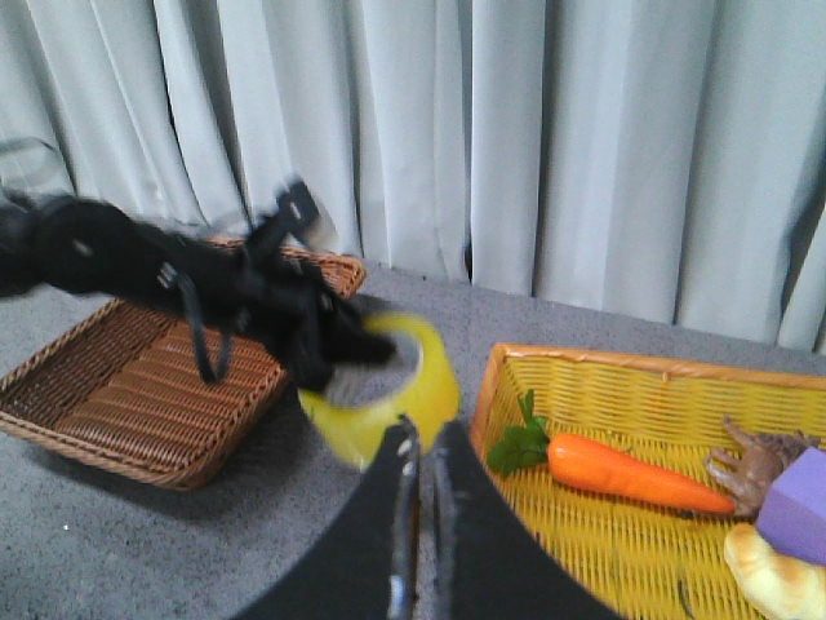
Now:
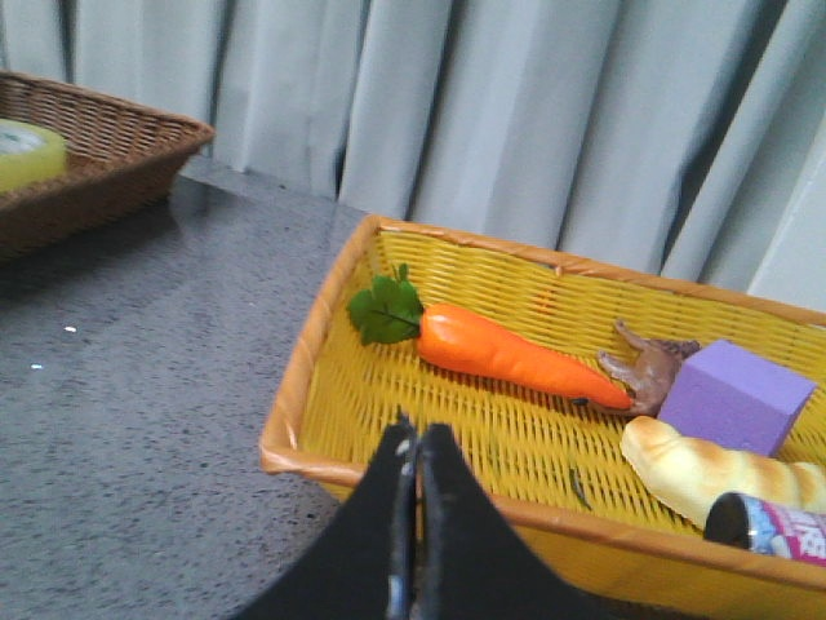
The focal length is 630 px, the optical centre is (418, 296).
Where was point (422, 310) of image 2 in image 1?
[548, 441]
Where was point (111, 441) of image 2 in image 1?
hidden
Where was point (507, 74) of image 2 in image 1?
[604, 174]
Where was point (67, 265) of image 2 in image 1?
[287, 418]
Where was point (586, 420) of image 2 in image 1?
[696, 522]
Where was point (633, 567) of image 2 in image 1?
out of view
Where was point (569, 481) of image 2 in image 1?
[678, 592]
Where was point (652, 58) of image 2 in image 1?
[743, 142]
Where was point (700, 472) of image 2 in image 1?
[780, 591]
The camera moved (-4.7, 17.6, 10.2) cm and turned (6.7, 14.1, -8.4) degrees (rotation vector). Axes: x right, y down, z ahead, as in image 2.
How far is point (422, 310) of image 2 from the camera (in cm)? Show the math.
In image 1: (548, 441)
Lens distortion: small
With the camera's turn undone = (548, 441) rotated by (-6.7, -14.1, 8.4) degrees = (365, 525)
Shift in y = 525 - 310 = 215 px
Pixels from centre = 525 - 296 = 229 px
Depth = (focal length * move down - pixels from centre * move ahead) / shift = (630 * 17.6 - 229 * 10.2) / 215 = (11088 - 2335.8) / 215 = 8752.2 / 215 = 40.7 cm
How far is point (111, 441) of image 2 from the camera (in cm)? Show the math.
In image 1: hidden, so can't triangulate
Depth: about 30.8 cm
